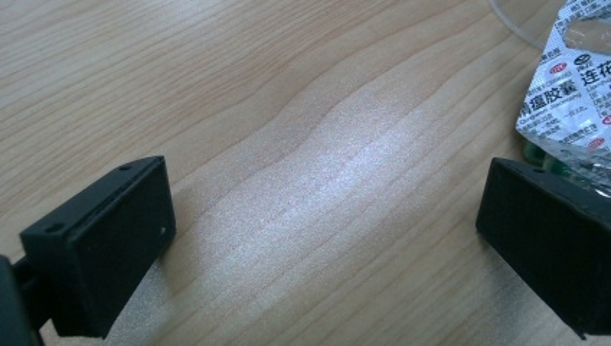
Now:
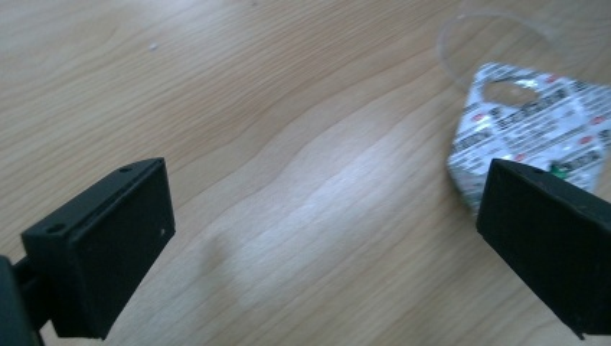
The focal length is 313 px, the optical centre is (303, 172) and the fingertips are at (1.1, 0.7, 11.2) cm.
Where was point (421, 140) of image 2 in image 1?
[477, 101]
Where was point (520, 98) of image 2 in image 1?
[610, 45]
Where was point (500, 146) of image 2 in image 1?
[584, 105]
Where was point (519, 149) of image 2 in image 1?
[607, 109]
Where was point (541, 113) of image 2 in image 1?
out of view
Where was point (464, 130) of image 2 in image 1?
[540, 84]
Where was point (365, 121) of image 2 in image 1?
[407, 78]
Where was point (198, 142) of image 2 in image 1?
[203, 100]
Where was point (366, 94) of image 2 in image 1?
[408, 46]
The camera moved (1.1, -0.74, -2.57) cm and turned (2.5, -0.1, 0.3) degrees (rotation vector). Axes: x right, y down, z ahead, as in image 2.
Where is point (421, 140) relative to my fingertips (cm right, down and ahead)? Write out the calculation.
In image 1: (477, 101)
Lens distortion: small
With the camera's turn undone = (477, 101) rotated by (-2.5, 0.1, -0.3) degrees = (476, 114)
Parallax in x = 476 - 421 = 55 px
Pixels from centre = 476 - 303 = 173 px
Depth = (focal length · move right - pixels from centre · move ahead) / parallax = (313 · 1.1 - 173 · (-2.57)) / 55 = (344.3 - (-444.61)) / 55 = 788.91 / 55 = 14.3 cm
Right of the camera = (x - centre x) · depth / focal length = (421 - 303) · 14.3 / 313 = 5.4 cm
Down from the camera = (y - centre y) · depth / focal length = (140 - 172) · 14.3 / 313 = -1.5 cm
Offset = (right, down, depth) - fingertips = (5.4, -1.5, 14.3) - (1.1, 0.7, 11.2) = (4.3, -2.2, 3.1) cm
Between the fingers? no
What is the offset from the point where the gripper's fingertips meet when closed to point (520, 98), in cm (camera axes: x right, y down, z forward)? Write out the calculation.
In image 1: (610, 45)
Lens distortion: small
With the camera's turn undone = (610, 45) rotated by (-2.5, 0.1, -0.3) degrees = (605, 59)
Parallax in x = 605 - 520 = 85 px
Pixels from centre = 605 - 303 = 302 px
Depth = (focal length · move right - pixels from centre · move ahead) / parallax = (313 · 1.1 - 302 · (-2.57)) / 85 = (344.3 - (-776.14)) / 85 = 1120.44 / 85 = 13.2 cm
Right of the camera ≈ 9.3 cm
Down from the camera ≈ -3.1 cm
Offset = (right, down, depth) - fingertips = (9.3, -3.1, 13.2) - (1.1, 0.7, 11.2) = (8.2, -3.8, 2.0) cm
Between the fingers? no
